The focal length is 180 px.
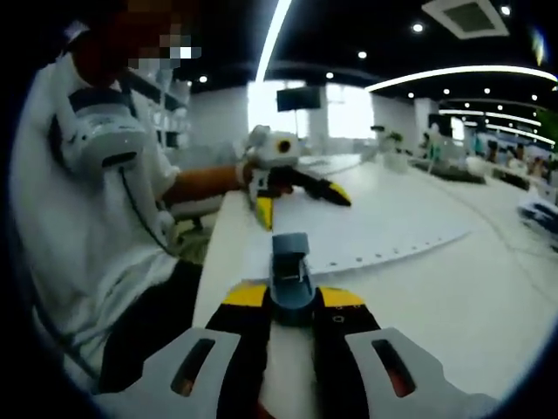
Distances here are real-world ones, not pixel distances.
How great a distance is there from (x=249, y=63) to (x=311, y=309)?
437.4cm

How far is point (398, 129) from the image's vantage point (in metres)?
4.601

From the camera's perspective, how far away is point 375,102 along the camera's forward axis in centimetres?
441.3

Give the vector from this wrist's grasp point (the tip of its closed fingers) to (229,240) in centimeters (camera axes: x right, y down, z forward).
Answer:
(-8.3, -1.1, 8.5)

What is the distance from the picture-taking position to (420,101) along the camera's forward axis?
155.42 inches

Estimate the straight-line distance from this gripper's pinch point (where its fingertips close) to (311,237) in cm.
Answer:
8.4

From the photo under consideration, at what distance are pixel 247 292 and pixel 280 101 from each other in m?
2.537

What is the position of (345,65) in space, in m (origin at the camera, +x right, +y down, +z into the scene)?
(1.356, -3.315, 3.411)

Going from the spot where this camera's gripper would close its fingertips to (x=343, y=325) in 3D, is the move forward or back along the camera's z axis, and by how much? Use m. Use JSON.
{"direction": "back", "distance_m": 0.063}

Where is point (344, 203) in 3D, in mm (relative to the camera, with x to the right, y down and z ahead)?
(91, 0, 294)

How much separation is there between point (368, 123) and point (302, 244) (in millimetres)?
5483

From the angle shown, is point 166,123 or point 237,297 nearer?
point 237,297

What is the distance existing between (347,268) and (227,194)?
33.4 centimetres

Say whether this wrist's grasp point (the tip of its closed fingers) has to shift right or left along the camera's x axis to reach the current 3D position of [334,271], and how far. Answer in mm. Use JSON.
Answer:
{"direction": "right", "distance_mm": 28}

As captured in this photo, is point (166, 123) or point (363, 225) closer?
point (363, 225)

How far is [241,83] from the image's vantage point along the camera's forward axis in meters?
3.863

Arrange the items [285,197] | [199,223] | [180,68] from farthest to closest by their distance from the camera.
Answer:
1. [180,68]
2. [199,223]
3. [285,197]

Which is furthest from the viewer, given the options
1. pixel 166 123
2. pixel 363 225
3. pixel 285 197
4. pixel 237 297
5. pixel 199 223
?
pixel 166 123

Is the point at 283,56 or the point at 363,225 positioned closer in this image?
the point at 363,225

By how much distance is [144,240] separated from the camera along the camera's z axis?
0.969 feet

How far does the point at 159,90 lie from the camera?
5.418ft

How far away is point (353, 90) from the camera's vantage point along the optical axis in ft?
14.083

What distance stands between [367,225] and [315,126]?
4703 millimetres

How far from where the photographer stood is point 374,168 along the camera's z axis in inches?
26.50

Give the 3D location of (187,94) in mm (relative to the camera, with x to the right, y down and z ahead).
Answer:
(-2006, -2134, 2767)

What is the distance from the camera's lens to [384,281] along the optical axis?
0.425 feet

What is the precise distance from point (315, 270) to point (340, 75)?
551.8 cm
